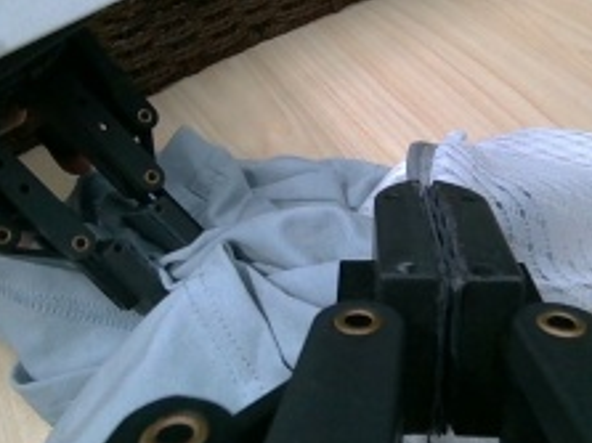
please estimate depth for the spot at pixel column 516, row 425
approximately 70 millimetres

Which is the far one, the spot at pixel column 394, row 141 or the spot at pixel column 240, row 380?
the spot at pixel column 394, row 141

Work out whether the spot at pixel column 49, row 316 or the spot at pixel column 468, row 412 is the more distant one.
the spot at pixel column 49, row 316

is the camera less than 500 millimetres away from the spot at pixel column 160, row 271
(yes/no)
yes

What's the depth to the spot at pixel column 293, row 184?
approximately 262 millimetres

